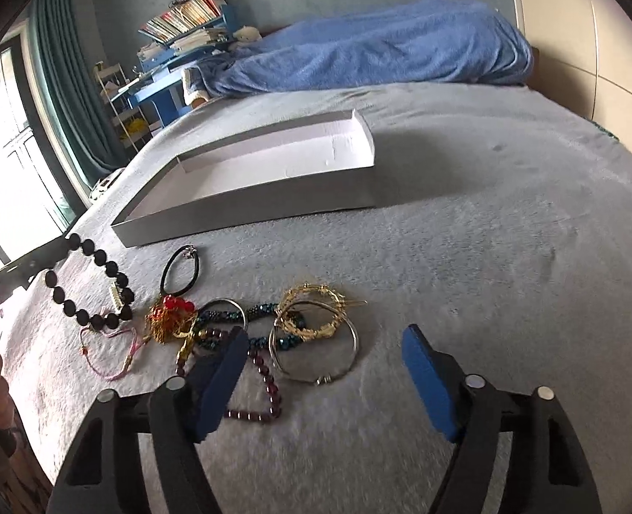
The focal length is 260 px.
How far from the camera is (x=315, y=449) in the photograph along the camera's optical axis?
0.10m

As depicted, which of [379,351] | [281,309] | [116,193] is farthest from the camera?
[116,193]

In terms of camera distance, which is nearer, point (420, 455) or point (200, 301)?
point (420, 455)

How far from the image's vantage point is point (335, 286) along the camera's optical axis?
162 millimetres

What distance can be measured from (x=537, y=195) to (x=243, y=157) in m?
0.38

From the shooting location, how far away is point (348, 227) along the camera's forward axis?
200 mm

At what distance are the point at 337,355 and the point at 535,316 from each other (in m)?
0.12

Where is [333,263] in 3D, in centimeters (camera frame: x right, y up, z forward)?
(1.2, -0.4, 17.7)

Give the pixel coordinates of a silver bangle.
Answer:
(318,348)

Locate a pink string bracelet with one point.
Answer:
(113, 351)

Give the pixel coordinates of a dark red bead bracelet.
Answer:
[261,394]

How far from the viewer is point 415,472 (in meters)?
0.08

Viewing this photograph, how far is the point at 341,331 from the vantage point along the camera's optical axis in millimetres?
139

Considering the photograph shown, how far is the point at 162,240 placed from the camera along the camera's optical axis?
0.821ft

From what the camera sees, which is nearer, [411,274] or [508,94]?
[411,274]

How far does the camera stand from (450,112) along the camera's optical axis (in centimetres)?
38.9

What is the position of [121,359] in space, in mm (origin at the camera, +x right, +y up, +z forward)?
(-150, -77, 149)

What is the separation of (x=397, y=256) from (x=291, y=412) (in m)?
0.12

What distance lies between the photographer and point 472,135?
11.62 inches

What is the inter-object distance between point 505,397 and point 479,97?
71.0 cm
